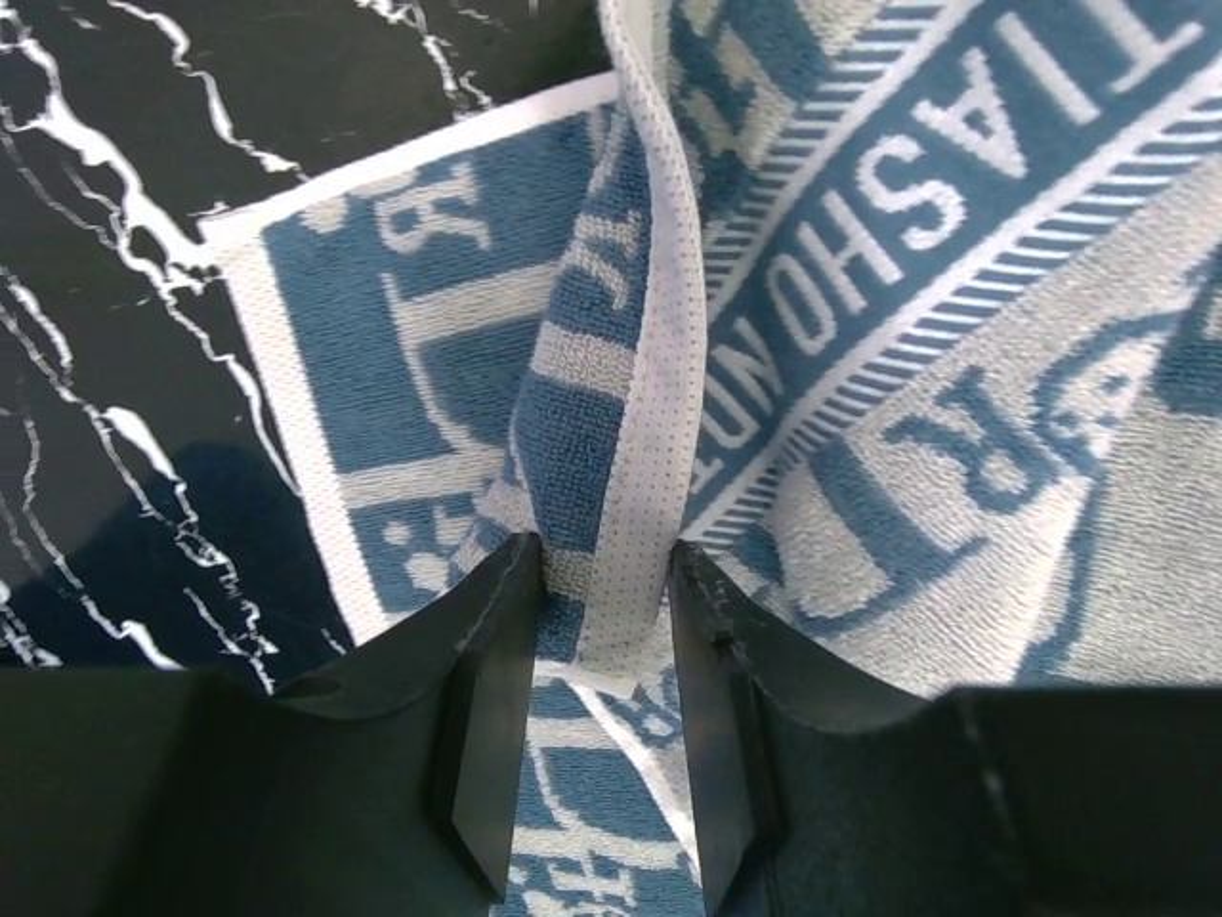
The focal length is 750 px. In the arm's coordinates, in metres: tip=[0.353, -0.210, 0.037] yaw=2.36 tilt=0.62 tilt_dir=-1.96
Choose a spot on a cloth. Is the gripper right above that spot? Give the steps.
Cloth: pixel (842, 306)
Spot straight below the gripper: (604, 562)
Error right in the image ≈ 0.041 m
Error up in the image ≈ 0.051 m
Image right, in the arm's axes = (cos(yaw), sin(yaw)) = (cos(2.36), sin(2.36)) = (-0.710, 0.704)
Image up, in the arm's axes = (-sin(yaw), cos(yaw)) = (-0.704, -0.710)
Move = error right × image right + error up × image up = 0.041 × (-0.710, 0.704) + 0.051 × (-0.704, -0.710) = (-0.065, -0.007) m
Target = tip + move = (0.353, -0.210) + (-0.065, -0.007) = (0.288, -0.217) m
Distance to move = √((-0.065)² + (-0.007)²) = 0.065 m
Lined up (within 0.02 m)? 0.065 ≥ 0.02, so no
